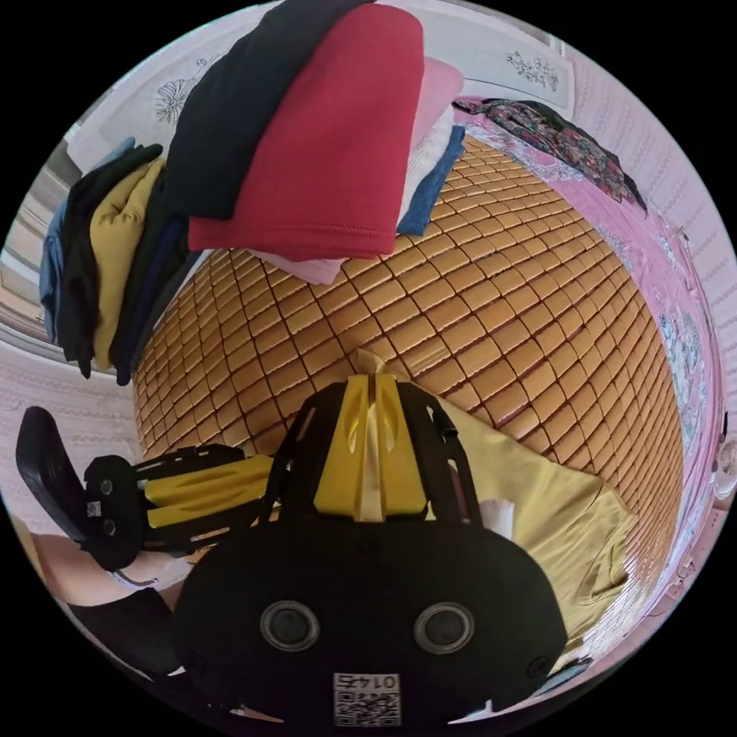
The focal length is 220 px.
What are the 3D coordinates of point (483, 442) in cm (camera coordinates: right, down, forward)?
(9.7, 5.8, 16.6)

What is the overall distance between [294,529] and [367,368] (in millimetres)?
156

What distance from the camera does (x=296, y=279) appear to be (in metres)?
0.231

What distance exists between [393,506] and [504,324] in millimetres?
199

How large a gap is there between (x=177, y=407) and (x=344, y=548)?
1.064ft

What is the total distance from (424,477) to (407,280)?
19.6 centimetres

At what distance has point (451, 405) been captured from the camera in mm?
176

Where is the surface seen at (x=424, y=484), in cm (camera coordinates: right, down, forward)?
(1.7, 3.6, 6.4)

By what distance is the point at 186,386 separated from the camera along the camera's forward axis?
232 mm

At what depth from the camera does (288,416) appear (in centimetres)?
20.1

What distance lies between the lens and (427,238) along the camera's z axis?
21.6 centimetres

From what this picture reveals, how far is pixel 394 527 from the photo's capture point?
4.8cm

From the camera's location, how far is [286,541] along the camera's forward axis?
0.043 m

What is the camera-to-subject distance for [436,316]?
0.197 m

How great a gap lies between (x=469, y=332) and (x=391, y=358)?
0.260 feet

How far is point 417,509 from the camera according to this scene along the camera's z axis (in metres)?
0.057

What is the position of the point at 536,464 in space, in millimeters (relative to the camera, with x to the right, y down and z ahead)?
(150, 80, 151)
